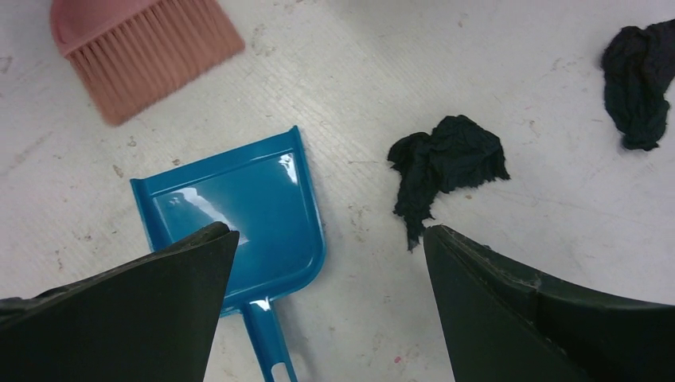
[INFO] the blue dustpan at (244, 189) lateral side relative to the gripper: Left.
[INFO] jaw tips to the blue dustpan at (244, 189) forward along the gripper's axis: 84 mm.
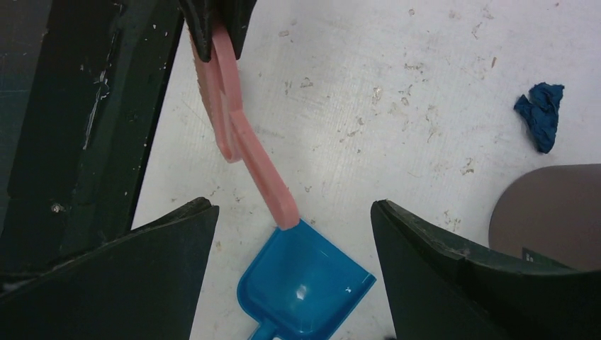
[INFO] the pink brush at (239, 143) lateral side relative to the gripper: Left.
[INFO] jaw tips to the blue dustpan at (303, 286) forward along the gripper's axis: 40 mm.
